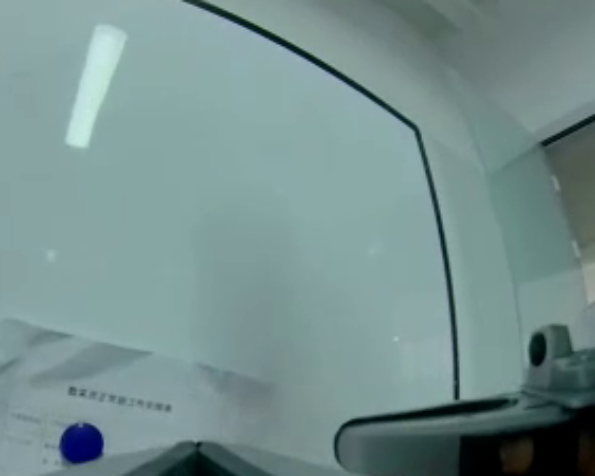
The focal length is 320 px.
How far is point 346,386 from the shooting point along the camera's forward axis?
1.032 feet

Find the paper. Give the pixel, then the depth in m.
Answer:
[123,394], 0.175 m

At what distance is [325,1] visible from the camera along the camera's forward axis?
66.9 cm

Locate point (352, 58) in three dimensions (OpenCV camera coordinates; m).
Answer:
(0.117, -0.340, 0.603)

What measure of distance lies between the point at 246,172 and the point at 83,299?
197mm

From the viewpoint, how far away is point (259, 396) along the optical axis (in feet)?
0.803

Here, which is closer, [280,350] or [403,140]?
[280,350]

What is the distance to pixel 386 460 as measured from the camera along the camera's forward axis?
0.146 m

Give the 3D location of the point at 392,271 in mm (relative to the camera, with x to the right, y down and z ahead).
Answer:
(125, 42, 432)

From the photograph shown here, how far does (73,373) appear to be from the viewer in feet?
0.518

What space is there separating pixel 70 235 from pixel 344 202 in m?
0.308

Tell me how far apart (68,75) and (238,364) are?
0.975 feet

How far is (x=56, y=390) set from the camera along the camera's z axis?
0.481 feet

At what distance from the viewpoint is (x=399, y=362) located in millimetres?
387

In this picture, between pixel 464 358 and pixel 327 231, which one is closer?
pixel 327 231

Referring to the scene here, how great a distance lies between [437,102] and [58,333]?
1020 millimetres

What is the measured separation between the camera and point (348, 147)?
457 mm

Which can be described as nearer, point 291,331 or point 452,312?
point 291,331
